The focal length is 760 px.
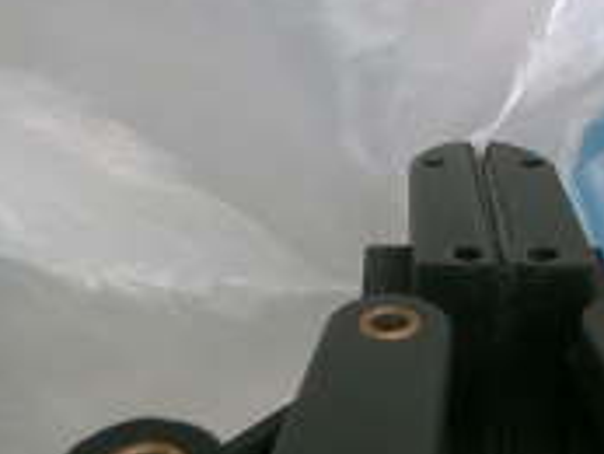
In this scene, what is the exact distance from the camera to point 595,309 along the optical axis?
0.246ft

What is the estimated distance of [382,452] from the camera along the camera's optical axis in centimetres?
6.0

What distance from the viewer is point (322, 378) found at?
0.068 metres

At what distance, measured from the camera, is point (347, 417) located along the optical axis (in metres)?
0.064

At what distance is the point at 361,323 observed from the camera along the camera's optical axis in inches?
2.97

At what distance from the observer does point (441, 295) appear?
0.284 ft

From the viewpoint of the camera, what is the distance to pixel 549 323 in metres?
0.085

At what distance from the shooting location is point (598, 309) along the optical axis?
0.075 m

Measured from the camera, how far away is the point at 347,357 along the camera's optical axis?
7.0cm

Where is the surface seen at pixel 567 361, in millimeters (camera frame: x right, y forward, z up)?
(31, 86, -16)
